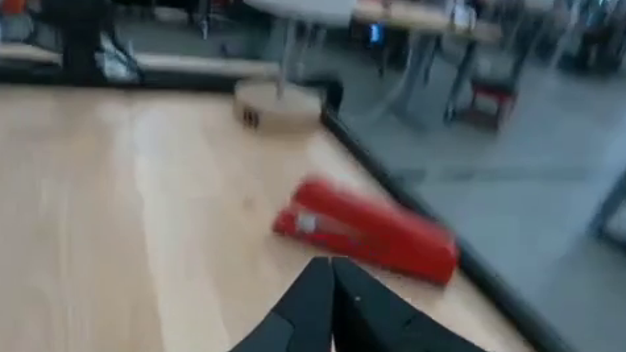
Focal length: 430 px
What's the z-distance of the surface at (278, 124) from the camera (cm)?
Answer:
Approximately 63 centimeters.
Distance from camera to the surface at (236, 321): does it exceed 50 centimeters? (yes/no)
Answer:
No.
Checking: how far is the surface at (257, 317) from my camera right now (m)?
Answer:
Approximately 0.33 meters.
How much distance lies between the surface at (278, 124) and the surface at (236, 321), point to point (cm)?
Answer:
Approximately 36 centimeters.
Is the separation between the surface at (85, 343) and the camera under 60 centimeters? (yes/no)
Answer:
Yes.
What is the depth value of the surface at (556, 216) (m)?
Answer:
Approximately 2.47 meters.
